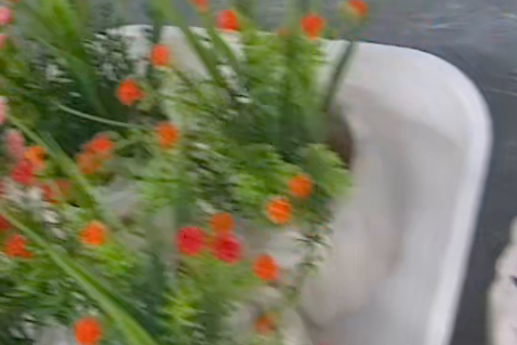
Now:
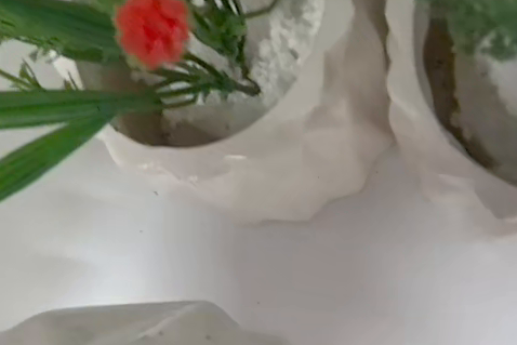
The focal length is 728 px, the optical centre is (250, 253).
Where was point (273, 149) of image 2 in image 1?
out of view
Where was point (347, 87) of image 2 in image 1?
out of view
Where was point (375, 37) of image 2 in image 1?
out of view
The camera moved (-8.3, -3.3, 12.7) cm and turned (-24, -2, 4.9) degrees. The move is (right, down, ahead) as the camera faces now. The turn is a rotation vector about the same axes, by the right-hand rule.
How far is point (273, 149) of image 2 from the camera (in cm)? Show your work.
In image 1: out of view, so can't triangulate
Estimated depth ≈ 18.4 cm
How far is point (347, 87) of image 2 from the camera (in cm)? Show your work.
In image 1: out of view, so can't triangulate
Estimated depth ≈ 19.1 cm
